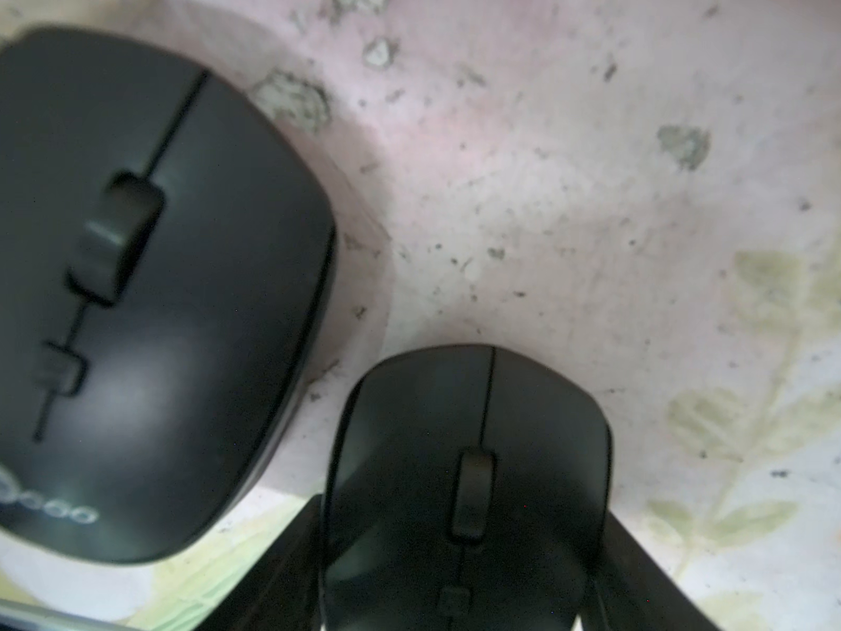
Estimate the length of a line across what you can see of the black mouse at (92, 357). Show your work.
Physical size ≈ 8.1 cm
Endpoints: (32, 541), (191, 62)
Size in pixels = √((191 − 32)² + (541 − 62)²) = 505 px
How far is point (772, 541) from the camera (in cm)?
9.8
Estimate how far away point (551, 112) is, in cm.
6.0
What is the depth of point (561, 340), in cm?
7.7
